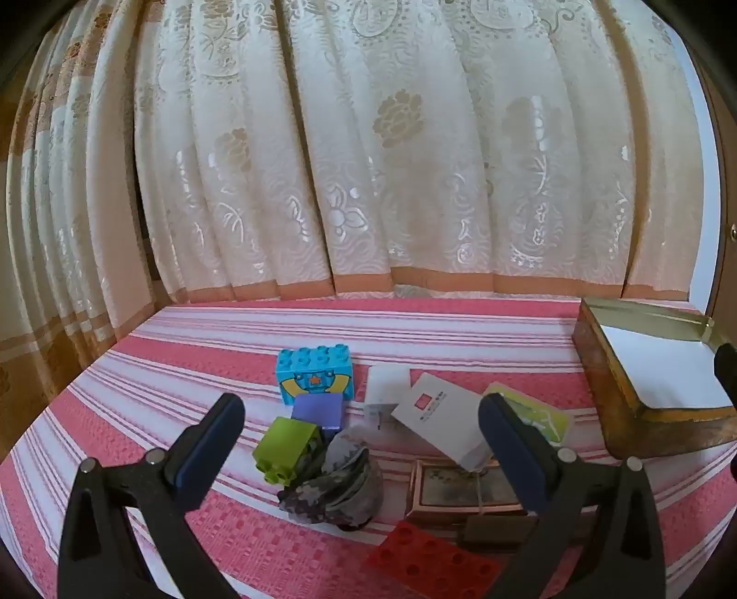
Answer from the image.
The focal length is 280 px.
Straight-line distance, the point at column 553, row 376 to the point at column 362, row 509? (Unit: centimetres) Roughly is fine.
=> About 22 cm, straight-line.
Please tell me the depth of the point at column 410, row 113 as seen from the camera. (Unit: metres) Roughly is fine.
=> It's 0.30 m away.
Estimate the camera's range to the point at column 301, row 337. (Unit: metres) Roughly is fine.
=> Estimated at 0.35 m.
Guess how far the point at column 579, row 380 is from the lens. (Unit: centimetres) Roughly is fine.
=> About 21 cm.
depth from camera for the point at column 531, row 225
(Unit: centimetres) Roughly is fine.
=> Roughly 34 cm.
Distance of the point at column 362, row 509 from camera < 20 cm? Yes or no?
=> yes
